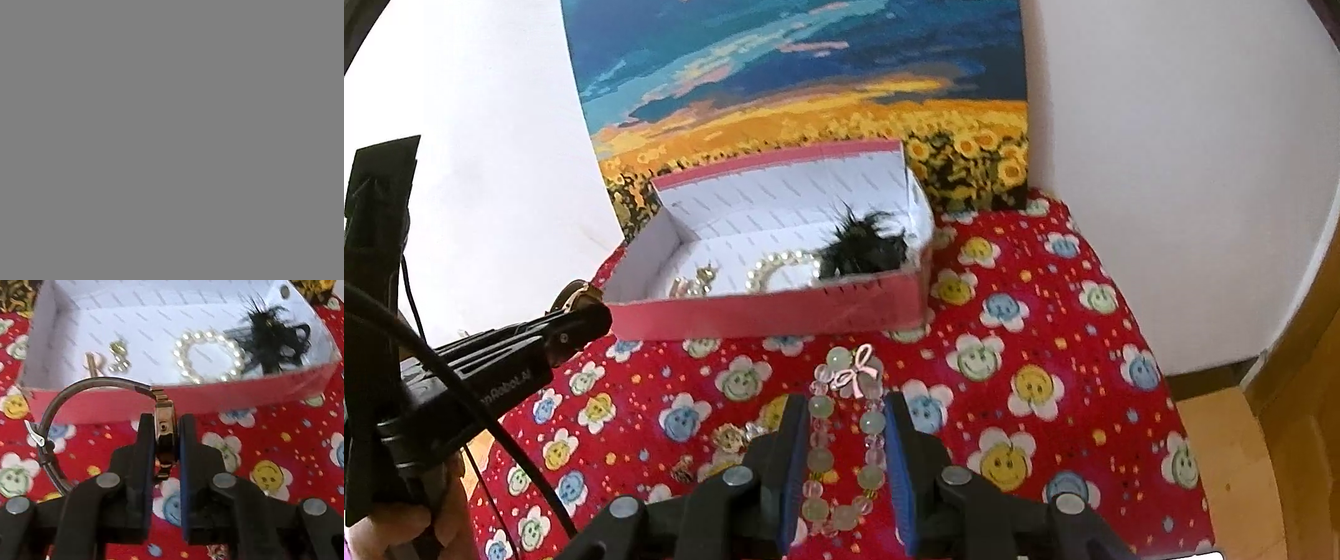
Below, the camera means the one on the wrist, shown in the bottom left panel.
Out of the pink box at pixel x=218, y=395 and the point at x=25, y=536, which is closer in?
point at x=25, y=536

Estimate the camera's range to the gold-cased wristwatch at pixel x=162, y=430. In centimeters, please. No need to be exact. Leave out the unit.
11

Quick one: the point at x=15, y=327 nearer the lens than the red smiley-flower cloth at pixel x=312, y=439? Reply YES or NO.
NO

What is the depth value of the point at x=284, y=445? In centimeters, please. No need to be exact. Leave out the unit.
24

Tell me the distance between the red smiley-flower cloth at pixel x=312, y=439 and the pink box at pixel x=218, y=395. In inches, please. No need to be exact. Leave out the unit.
4

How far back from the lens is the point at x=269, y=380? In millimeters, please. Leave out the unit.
222

